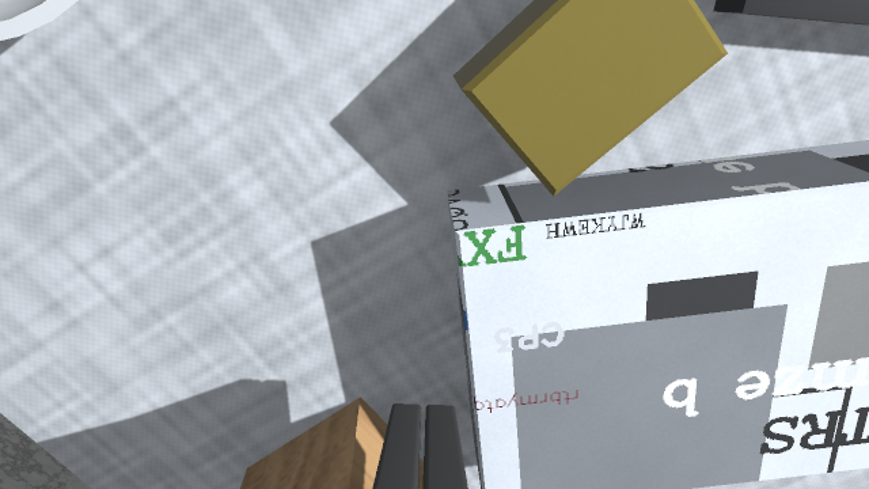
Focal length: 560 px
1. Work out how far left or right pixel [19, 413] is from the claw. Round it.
My estimate is 5 inches to the left.
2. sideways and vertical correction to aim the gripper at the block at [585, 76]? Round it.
About 1 inch to the right and 3 inches up.
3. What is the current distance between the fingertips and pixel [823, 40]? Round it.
My estimate: 5 inches.
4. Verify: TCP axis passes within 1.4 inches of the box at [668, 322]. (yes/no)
no
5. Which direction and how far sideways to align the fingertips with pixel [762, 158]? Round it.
Approximately 3 inches to the right.
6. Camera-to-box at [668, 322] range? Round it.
Its depth is about 5 inches.
